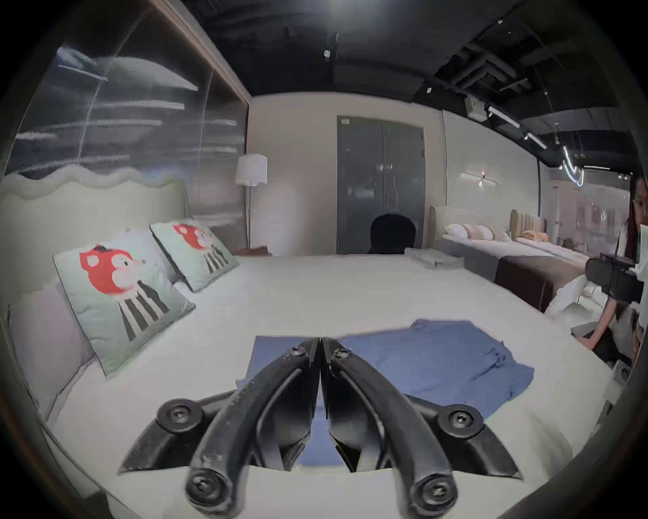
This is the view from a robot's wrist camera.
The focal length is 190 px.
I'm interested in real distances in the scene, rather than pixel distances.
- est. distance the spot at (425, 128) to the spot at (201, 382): 3.78 m.
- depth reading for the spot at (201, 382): 0.29 m.
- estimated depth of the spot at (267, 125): 2.39 m.
